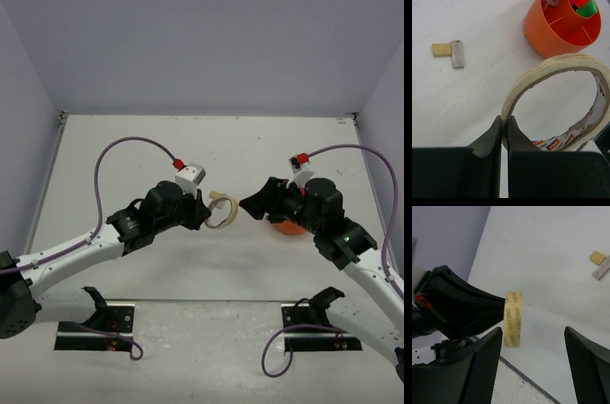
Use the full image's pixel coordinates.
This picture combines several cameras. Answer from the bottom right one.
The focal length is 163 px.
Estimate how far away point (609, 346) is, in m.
0.325
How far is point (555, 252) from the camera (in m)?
0.453
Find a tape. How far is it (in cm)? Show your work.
Position in the image: (513, 318)
Endpoints: (511, 347), (513, 290)
Span in pixels = √((513 - 511)² + (347 - 290)²) = 57 px
True span ≈ 6.5 cm
Distance = focal length · true span / span in pixels = 163 · 6.5 / 57 = 18.6 cm
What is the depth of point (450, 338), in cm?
22.6
